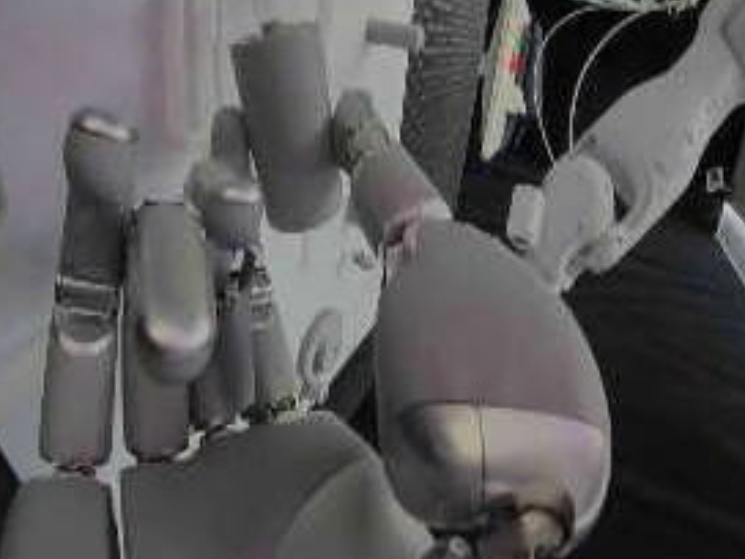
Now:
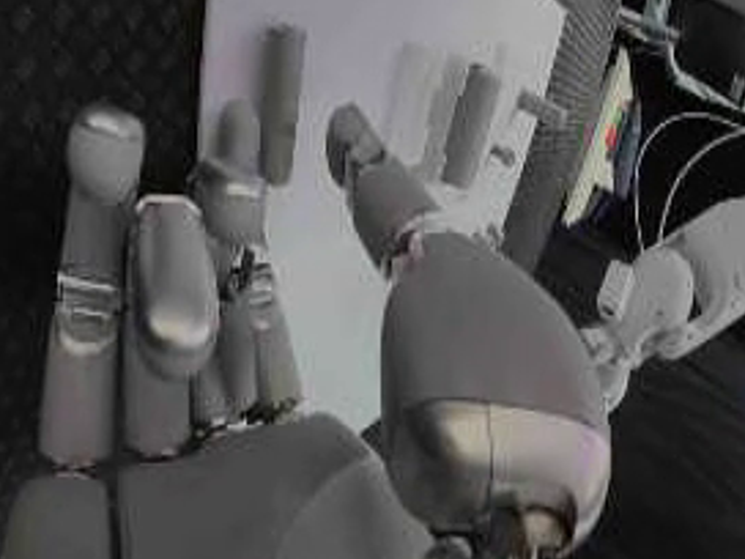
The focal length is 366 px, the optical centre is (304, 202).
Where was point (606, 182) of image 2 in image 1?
[519, 107]
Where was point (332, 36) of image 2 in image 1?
[39, 16]
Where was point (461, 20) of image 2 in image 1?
out of view
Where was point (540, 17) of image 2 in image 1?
out of view
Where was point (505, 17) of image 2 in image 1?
out of view
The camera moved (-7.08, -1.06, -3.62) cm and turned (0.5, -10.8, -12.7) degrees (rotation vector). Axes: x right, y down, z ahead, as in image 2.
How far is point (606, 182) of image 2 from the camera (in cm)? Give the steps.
In image 1: (519, 107)
Lens distortion: too large to triangulate
Depth by eye ≈ 131.1 cm
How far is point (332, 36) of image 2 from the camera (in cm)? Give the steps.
In image 1: (39, 16)
Lens distortion: too large to triangulate
Depth by eye ≈ 15.3 cm
